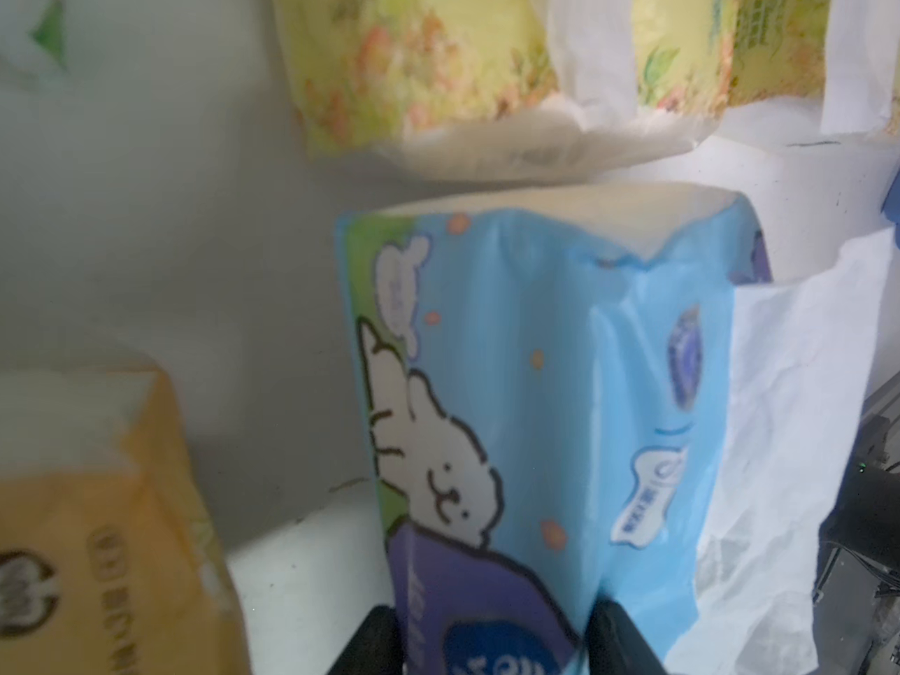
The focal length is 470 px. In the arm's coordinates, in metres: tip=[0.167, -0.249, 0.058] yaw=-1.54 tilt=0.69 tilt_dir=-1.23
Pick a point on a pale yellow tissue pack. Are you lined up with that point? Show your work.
Pale yellow tissue pack: pixel (45, 649)
Where the gripper would land if it went straight down: (501, 625)
Offset right in the image: about -0.064 m
Offset up in the image: about 0.025 m (measured parallel to the ground, though from here the point appears below the landing spot)
Image right, in the arm's axes = (cos(yaw), sin(yaw)) = (cos(-1.54), sin(-1.54)) = (0.031, -1.000)
Image up, in the arm's axes = (-sin(yaw), cos(yaw)) = (1.000, 0.031)
Move = offset right * image right + offset up * image up = -0.064 * (0.031, -1.000) + 0.025 * (1.000, 0.031) = (0.023, 0.065) m
Target = tip + move = (0.167, -0.249) + (0.023, 0.065) = (0.190, -0.184) m
Distance to move = sqrt(0.023^2 + 0.065^2) = 0.069 m
Lined up (within 0.02 m)? 0.069 >= 0.02, so no
